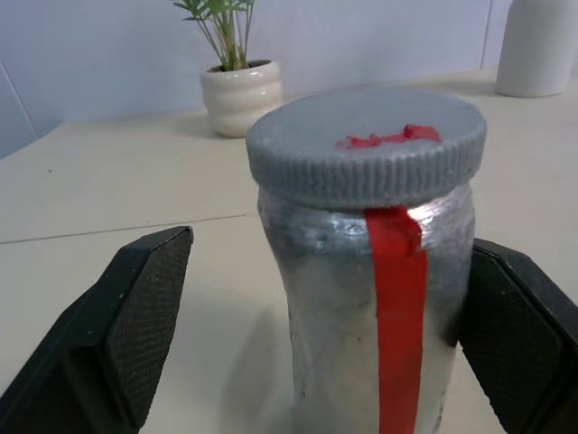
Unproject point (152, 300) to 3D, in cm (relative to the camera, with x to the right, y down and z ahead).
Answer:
(-2.7, 1.6, 7.1)

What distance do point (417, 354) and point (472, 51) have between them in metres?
0.64

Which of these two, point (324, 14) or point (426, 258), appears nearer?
point (426, 258)

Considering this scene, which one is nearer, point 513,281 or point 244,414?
point 513,281

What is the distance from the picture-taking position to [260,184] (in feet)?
0.21

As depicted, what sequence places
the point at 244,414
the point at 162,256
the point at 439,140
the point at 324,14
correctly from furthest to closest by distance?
the point at 324,14
the point at 244,414
the point at 162,256
the point at 439,140

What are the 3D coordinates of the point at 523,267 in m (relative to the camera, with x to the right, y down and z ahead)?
(0.046, 0.010, 0.069)

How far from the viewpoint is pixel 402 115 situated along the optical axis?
2.65 inches

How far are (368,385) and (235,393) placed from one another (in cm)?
8.7

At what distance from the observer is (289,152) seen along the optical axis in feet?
0.20

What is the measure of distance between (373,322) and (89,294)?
2.02 inches

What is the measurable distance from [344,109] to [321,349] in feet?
0.16

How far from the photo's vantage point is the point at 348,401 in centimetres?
7.9

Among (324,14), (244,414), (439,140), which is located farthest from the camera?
(324,14)

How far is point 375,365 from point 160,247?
0.166 ft

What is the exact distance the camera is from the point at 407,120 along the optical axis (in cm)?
6.4

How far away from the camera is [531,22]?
416 mm

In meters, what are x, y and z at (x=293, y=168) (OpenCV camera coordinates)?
(0.001, -0.008, 0.060)

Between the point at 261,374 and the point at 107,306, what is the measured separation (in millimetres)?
105

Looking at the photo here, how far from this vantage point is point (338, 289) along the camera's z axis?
62mm

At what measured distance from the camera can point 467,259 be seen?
6.9 cm

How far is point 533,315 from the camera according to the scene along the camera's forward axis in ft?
0.20
